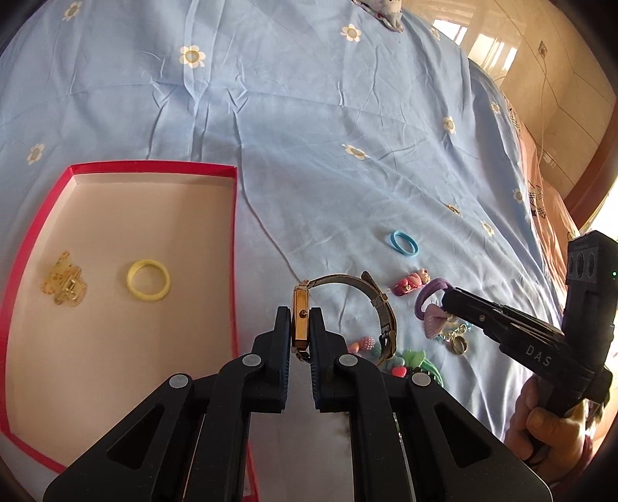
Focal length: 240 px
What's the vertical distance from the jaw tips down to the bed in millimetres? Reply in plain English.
I'd estimate 56 mm.
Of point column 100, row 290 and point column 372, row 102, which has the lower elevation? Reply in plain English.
It's point column 100, row 290.
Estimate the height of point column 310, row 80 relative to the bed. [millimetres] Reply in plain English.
Its height is 101 mm.
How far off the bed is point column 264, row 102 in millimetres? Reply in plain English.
Its height is 55 mm.
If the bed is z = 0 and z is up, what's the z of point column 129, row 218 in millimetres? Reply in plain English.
Its height is 21 mm.
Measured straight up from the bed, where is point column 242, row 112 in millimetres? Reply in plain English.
It's 39 mm up.
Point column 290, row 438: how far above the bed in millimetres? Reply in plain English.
It's 0 mm up.
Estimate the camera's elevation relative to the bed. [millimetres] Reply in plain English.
The camera is at 177 mm.
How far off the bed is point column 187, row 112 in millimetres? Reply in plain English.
It's 42 mm up.
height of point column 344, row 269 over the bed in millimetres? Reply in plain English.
Its height is 0 mm.
